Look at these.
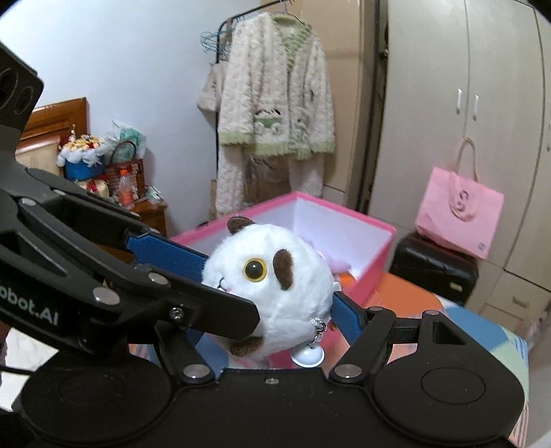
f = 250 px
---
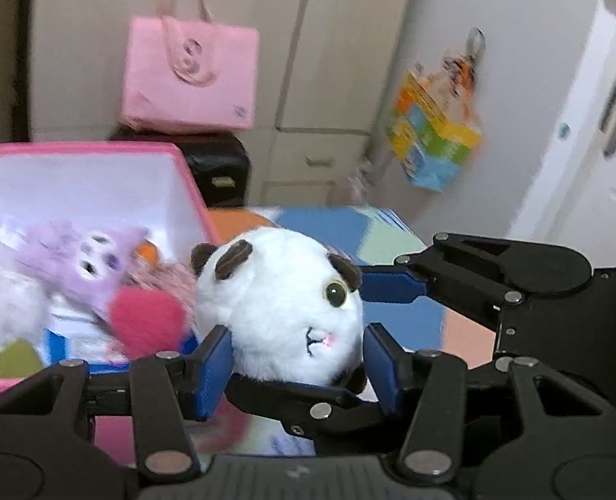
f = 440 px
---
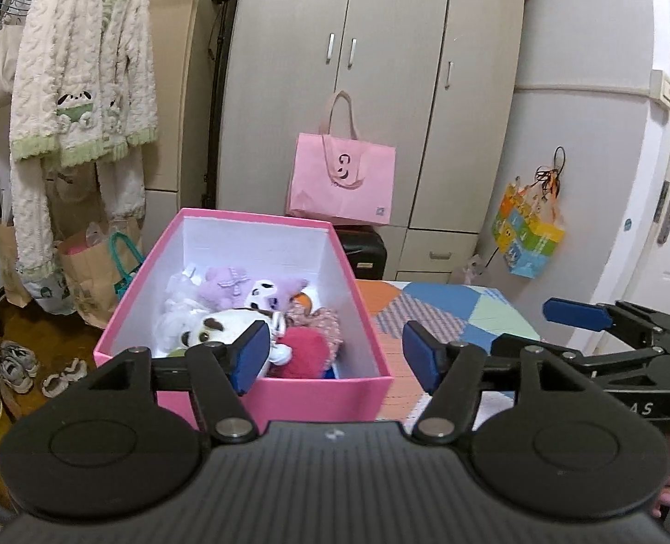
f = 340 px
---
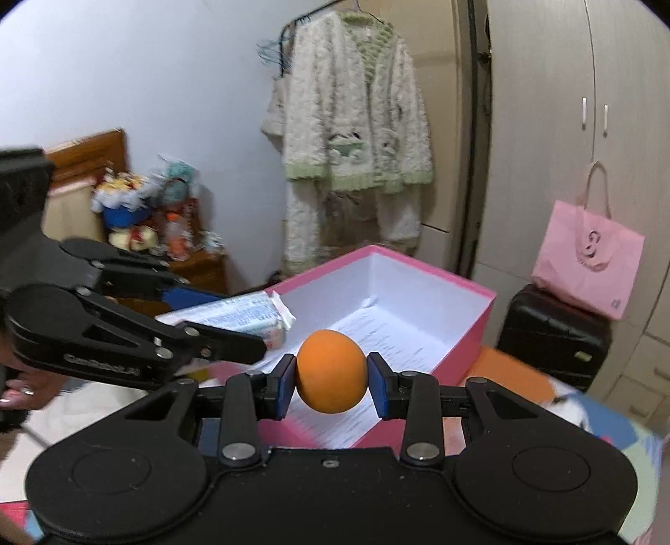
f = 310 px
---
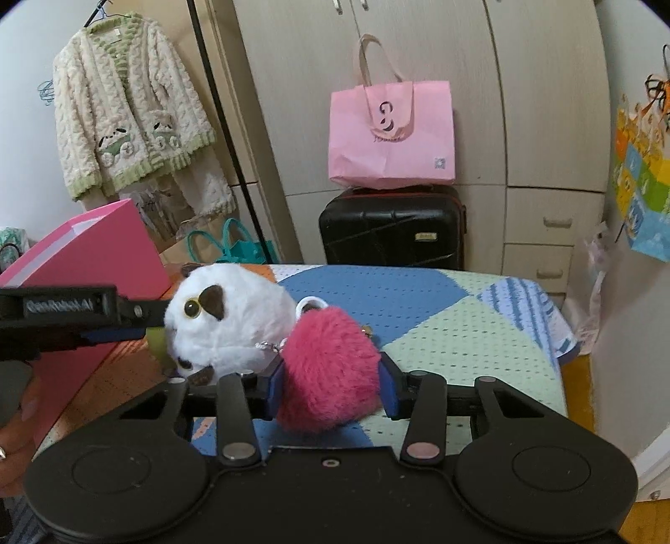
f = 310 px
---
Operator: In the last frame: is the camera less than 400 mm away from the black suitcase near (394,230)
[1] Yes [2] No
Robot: [2]
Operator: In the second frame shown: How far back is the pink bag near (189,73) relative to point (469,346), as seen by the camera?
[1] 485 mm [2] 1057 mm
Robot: [1]
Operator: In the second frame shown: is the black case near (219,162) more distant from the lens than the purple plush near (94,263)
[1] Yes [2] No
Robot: [1]
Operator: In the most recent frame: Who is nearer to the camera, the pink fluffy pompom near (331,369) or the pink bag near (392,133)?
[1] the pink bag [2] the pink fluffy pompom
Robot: [2]
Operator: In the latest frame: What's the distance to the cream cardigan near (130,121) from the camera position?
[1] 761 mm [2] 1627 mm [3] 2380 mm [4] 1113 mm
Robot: [1]
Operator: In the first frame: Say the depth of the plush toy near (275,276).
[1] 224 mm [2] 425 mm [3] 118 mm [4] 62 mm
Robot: [3]
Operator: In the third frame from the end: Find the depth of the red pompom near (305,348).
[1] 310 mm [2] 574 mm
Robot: [1]
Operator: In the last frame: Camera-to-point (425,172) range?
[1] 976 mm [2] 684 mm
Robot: [2]
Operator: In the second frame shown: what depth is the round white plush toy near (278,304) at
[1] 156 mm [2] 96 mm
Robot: [1]
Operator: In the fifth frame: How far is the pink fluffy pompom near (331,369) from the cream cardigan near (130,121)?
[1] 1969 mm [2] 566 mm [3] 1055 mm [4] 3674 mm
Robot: [3]
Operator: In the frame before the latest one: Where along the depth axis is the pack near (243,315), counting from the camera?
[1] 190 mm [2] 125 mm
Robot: [1]
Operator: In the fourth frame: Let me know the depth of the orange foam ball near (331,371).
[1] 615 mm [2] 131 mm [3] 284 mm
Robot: [2]
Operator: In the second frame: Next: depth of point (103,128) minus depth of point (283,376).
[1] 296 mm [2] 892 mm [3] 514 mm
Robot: [2]
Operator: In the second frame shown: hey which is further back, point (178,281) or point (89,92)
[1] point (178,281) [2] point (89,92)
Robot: [2]
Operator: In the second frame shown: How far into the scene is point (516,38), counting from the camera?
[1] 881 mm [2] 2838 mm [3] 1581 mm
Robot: [1]
